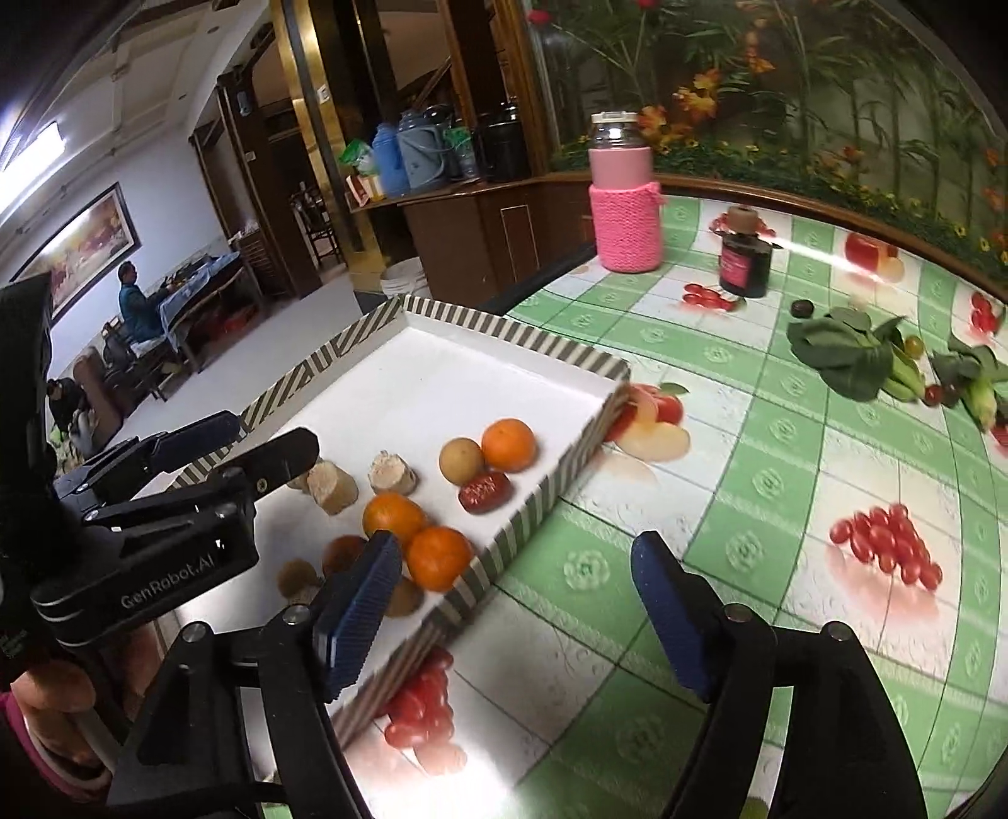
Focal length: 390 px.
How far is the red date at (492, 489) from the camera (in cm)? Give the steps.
True size ~ 2.9 cm
Endpoints: (463, 507), (509, 480)
Apparent size = sqrt((509 - 463)**2 + (507 - 480)**2) = 53 px
Depth = focal length * true size / apparent size = 390 * 2.9 / 53 = 21.3 cm
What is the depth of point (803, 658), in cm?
5.6
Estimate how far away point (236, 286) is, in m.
2.93
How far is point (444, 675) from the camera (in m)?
0.15
